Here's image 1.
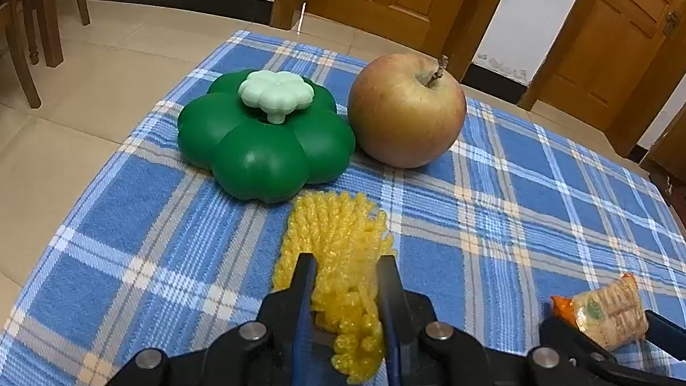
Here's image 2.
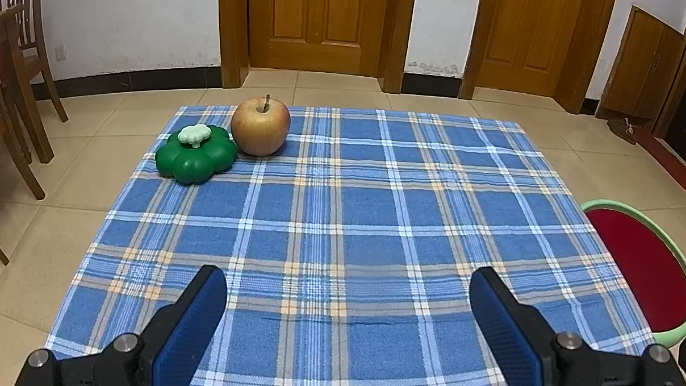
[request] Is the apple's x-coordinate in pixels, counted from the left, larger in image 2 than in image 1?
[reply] No
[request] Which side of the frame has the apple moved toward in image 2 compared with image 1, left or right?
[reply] Left
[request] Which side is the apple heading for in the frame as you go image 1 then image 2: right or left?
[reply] Left
